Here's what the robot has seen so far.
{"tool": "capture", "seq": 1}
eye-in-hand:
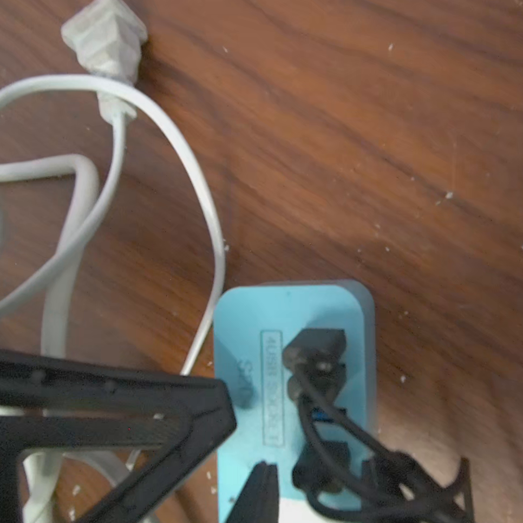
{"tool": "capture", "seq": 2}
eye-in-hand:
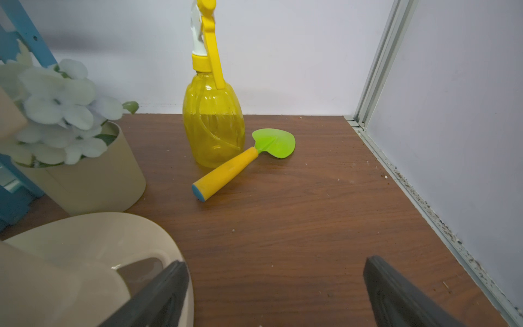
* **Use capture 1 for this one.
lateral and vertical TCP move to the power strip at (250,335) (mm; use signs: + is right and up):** (-19, 24)
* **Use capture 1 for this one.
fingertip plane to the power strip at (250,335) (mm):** 27
